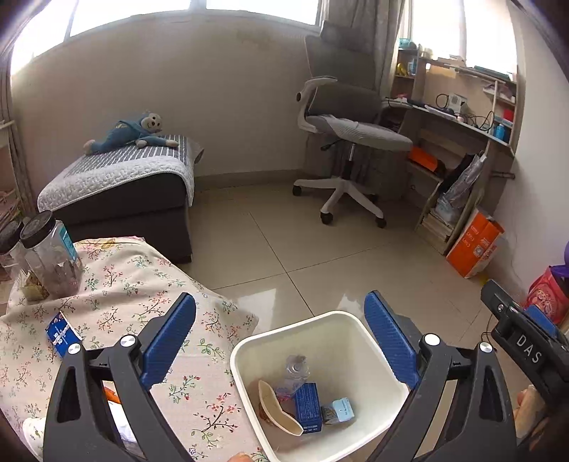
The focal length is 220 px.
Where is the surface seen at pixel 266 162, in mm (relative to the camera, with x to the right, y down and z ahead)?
(-88, -453, 1322)

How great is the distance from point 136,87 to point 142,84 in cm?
3.5

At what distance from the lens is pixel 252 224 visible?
1.006 metres

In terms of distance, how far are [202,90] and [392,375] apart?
1.300 metres

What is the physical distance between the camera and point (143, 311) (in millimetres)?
303

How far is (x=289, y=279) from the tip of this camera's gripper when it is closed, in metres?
0.639

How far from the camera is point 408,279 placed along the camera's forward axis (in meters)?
0.801

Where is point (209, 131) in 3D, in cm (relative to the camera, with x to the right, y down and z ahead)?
(-38.4, -56.8, 106.5)

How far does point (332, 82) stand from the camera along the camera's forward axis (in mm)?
735

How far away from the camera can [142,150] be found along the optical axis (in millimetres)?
624

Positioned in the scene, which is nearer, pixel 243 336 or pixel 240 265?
pixel 243 336

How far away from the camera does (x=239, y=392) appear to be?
226mm

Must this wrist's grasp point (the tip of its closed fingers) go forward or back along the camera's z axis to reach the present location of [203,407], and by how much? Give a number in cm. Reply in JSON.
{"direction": "forward", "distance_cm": 7.2}

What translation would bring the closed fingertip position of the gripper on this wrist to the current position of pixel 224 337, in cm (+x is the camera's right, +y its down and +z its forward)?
(-8.9, 13.0, 18.8)

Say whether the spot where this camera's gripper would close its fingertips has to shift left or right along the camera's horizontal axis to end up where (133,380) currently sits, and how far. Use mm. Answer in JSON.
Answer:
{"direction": "left", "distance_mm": 45}

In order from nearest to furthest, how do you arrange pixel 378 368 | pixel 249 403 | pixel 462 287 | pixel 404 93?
pixel 249 403 < pixel 378 368 < pixel 462 287 < pixel 404 93

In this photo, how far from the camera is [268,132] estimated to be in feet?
3.949

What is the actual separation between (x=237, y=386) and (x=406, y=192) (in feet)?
5.614

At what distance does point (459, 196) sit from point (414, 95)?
0.881 metres

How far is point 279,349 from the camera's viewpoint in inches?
13.00

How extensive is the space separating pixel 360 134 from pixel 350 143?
37.5 cm

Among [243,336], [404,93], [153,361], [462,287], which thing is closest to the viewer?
[153,361]

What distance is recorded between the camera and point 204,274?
2.405 feet

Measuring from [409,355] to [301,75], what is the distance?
1.397 metres

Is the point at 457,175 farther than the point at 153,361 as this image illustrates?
Yes

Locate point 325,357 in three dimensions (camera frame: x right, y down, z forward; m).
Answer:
(0.093, 0.250, 0.393)

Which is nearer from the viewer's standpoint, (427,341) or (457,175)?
(427,341)
